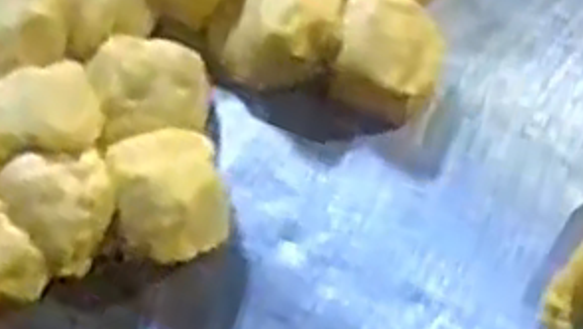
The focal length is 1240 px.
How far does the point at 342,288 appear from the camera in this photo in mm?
519

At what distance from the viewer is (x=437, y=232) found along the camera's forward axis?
0.532 m

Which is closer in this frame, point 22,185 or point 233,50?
point 22,185

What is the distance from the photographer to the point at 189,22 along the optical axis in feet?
1.797

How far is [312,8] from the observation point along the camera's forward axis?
54.2cm

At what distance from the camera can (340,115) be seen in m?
0.551

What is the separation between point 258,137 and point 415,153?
69 millimetres

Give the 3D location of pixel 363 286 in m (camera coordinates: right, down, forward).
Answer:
(0.030, 0.051, 0.520)

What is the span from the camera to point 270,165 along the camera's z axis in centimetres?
54.1

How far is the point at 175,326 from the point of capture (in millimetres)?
504

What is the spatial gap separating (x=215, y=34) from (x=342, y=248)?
11.4 cm

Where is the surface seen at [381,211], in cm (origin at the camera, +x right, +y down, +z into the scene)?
(3.9, 2.0, 53.5)

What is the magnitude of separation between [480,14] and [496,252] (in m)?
0.124

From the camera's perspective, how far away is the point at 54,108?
1.635 feet

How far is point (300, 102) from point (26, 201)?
0.445 feet

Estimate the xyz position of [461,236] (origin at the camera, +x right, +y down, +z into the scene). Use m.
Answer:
(0.072, 0.031, 0.532)

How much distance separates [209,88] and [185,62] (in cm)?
2.5

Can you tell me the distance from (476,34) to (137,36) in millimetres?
163

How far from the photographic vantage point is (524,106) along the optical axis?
565 millimetres

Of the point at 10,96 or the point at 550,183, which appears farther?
the point at 550,183
